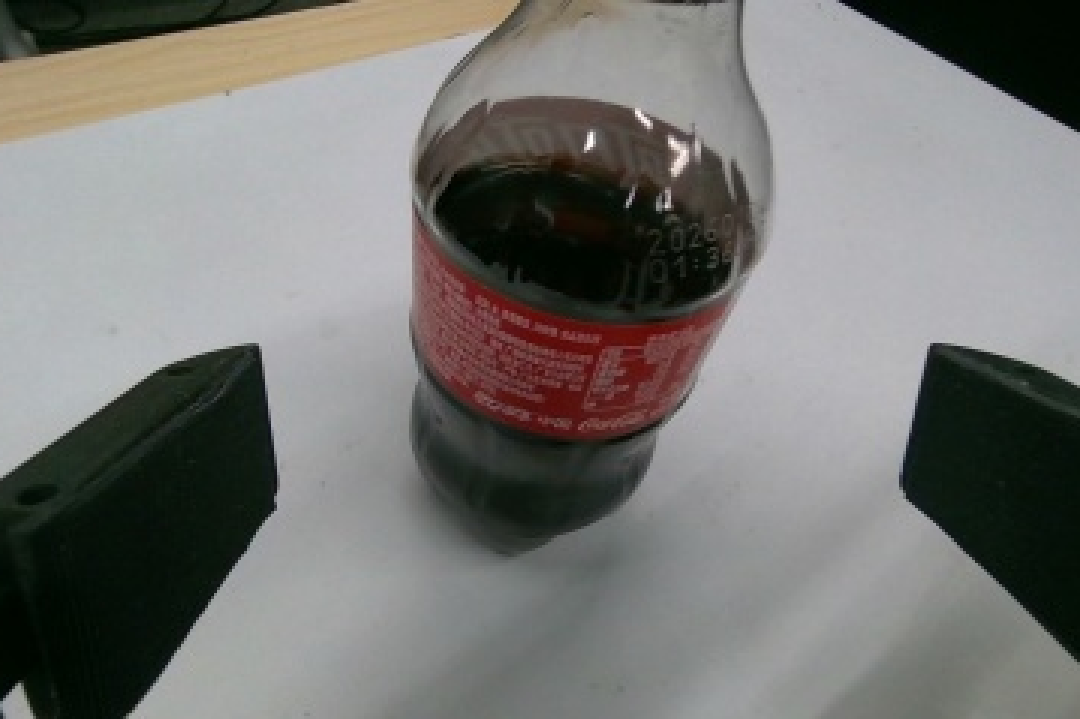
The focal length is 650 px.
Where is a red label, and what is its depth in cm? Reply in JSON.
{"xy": [573, 380], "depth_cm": 10.6}
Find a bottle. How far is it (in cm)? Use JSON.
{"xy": [570, 299], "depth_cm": 9.6}
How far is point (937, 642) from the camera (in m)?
0.171
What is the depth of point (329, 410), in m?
0.185
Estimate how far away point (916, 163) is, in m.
0.322
